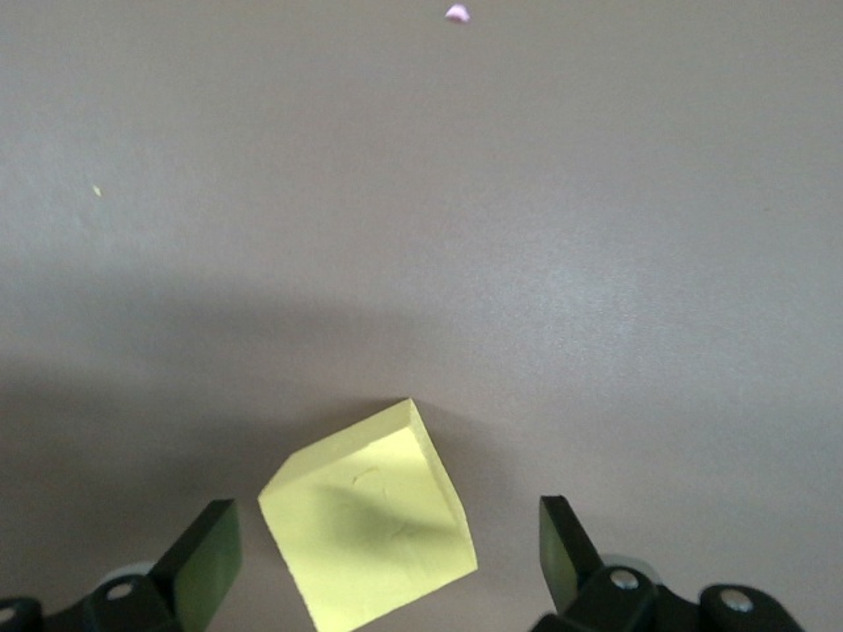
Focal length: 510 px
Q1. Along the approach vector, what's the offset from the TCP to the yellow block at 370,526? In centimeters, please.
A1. Around 1.8 centimeters forward.

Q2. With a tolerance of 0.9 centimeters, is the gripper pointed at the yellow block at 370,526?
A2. no

